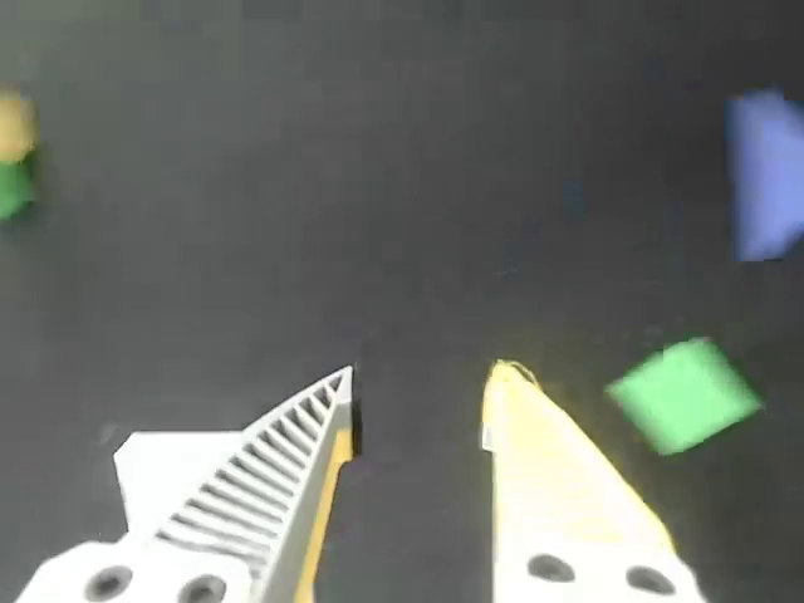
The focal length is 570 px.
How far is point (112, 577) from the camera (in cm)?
7.2
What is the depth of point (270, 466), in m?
0.096
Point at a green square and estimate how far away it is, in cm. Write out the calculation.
Location: (681, 393)
Edges: (637, 429), (730, 365)
Apparent size = √((730 − 637)² + (429 − 365)²) = 113 px
Actual size ≈ 4.5 cm
Distance = focal length × actual size ÷ apparent size = 570 × 4.5 ÷ 113 = 22.7 cm
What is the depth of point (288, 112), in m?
0.270
